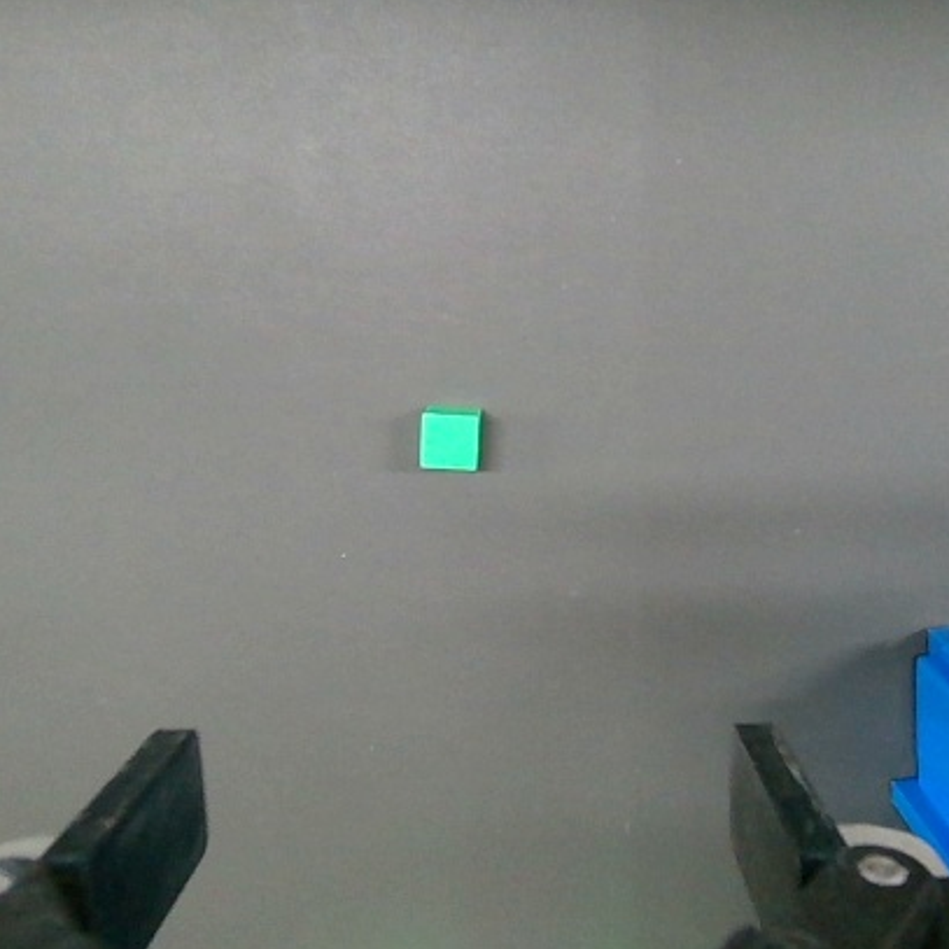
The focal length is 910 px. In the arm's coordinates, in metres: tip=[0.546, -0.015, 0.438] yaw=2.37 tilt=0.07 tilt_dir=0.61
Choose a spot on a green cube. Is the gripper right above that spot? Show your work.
Green cube: pixel (451, 425)
Going straight down, the gripper lands at: (521, 433)
Offset right in the picture ~ -0.044 m
Offset up in the picture ~ 0.010 m
Picture right, in the arm's axes = (cos(yaw), sin(yaw)) = (cos(2.37), sin(2.37)) = (-0.717, 0.697)
Picture up, in the arm's axes = (-sin(yaw), cos(yaw)) = (-0.697, -0.717)
Move = offset right * picture right + offset up * picture up = -0.044 * (-0.717, 0.697) + 0.010 * (-0.697, -0.717) = (0.025, -0.038) m
Goal = tip + move = (0.546, -0.015) + (0.025, -0.038) = (0.571, -0.053) m
Length of the move = sqrt(0.025**2 + (-0.038)**2) = 0.045 m
Lined up (within 0.02 m)? 0.045 >= 0.02, so no
